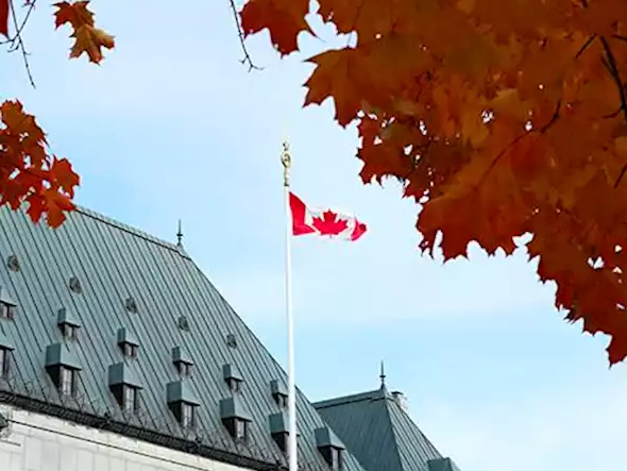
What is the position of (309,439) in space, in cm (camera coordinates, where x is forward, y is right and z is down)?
(4609, -16, 821)

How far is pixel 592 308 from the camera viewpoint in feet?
15.5

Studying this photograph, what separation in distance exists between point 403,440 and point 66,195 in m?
44.5

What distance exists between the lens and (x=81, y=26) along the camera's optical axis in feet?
24.2

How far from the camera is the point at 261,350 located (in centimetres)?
4866

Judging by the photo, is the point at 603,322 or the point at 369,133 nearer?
the point at 603,322

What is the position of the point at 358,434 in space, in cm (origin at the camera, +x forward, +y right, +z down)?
(5254, 205, 909)

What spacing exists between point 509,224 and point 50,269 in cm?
3782

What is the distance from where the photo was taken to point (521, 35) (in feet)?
12.0

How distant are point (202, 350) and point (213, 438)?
520 centimetres

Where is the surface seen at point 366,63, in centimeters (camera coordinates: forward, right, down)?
(336, 15, -50)

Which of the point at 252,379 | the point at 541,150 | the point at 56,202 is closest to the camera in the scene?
the point at 541,150

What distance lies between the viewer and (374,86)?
3.40 metres

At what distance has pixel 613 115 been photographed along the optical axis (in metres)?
4.14

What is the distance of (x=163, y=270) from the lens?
47.4 metres

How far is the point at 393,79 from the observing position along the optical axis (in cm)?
332

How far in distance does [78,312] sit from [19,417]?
23.2 ft

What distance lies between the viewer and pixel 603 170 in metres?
4.28

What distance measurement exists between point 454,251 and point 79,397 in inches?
1304

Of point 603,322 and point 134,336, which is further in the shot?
point 134,336

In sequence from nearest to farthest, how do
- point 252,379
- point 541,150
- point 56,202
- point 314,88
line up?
point 314,88 < point 541,150 < point 56,202 < point 252,379

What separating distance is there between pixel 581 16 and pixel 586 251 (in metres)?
1.23

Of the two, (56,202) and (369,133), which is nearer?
(369,133)
